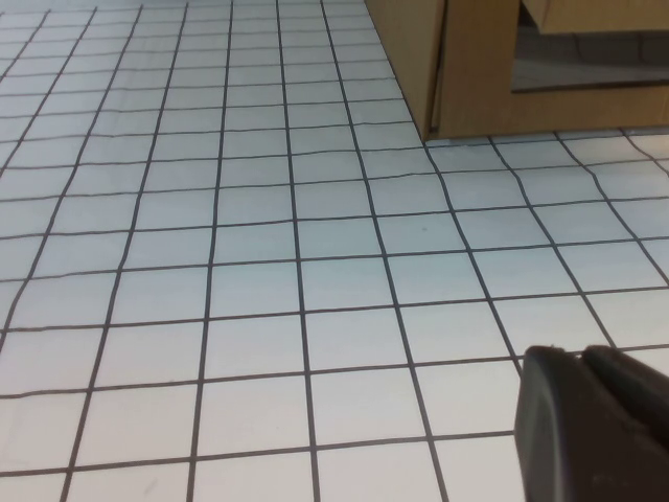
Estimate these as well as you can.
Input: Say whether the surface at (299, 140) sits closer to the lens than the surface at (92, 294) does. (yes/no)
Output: no
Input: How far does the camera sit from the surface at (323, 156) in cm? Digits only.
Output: 43.2
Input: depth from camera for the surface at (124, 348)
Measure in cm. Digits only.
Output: 29.9
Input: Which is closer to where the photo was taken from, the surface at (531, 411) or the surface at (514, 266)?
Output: surface at (531, 411)
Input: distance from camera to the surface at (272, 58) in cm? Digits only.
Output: 56.2
